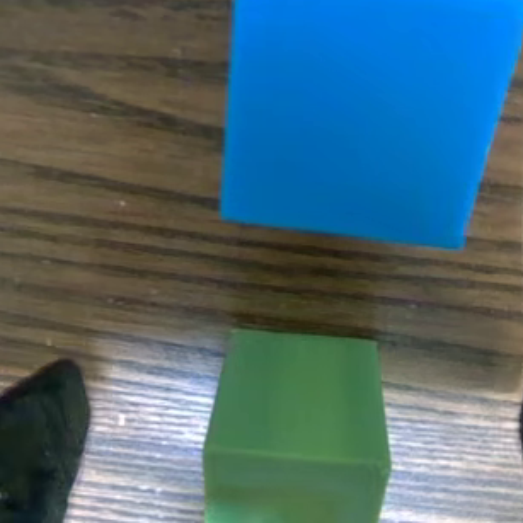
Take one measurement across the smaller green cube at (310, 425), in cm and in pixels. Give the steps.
Real size ≈ 2.5 cm
Endpoints: (208, 425), (385, 425)
Size in the image = 385 - 208 = 177 px
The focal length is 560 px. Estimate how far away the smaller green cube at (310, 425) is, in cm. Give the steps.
Depth = focal length × real size / size in the image = 560 × 2.5 / 177 = 7.9 cm
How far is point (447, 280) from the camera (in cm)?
9.4
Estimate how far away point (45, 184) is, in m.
0.09
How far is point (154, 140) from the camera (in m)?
0.08
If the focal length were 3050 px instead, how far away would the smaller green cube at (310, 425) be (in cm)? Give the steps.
Depth = focal length × real size / size in the image = 3050 × 2.5 / 177 = 43.1 cm
